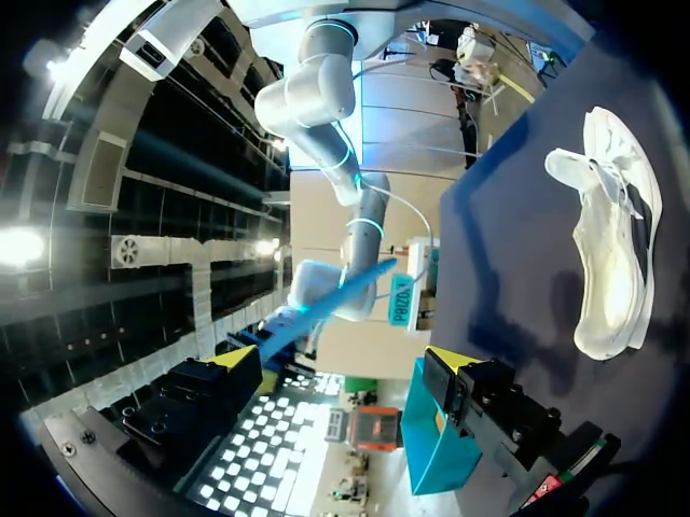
**Question:** whats closer to the camera the surface at column 165, row 276 or the surface at column 385, row 245
1. the surface at column 385, row 245
2. the surface at column 165, row 276
**Answer:** 1

**Question:** Farther one, the surface at column 471, row 159 or the surface at column 260, row 207?
1. the surface at column 260, row 207
2. the surface at column 471, row 159
**Answer:** 1

**Question:** Is the surface at column 480, row 368 at a shallower depth than the surface at column 428, row 124?
1. No
2. Yes
**Answer:** 2

**Question:** The surface at column 262, row 291 — depth?
1. 13.24 meters
2. 22.04 meters
3. 7.96 meters
4. 4.78 meters
**Answer:** 3

**Question:** Say how far the surface at column 262, row 291 is from the surface at column 385, row 245.
1. 6.76 meters
2. 3.86 meters
**Answer:** 1

